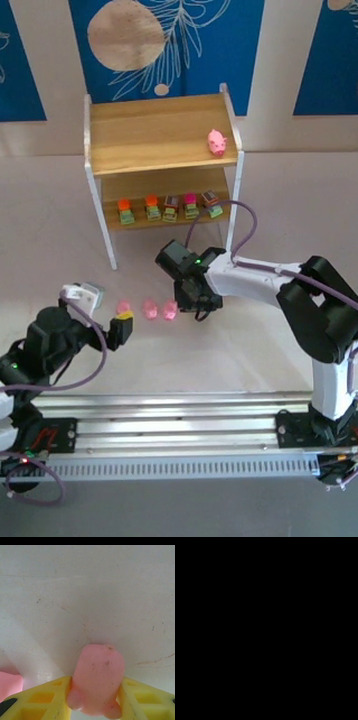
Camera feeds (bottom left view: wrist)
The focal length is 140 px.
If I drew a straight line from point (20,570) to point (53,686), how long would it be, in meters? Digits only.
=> 0.071
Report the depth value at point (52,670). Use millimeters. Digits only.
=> 102
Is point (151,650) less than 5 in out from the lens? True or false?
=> True.
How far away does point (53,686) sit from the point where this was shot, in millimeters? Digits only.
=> 77
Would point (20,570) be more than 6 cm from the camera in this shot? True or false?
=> True.
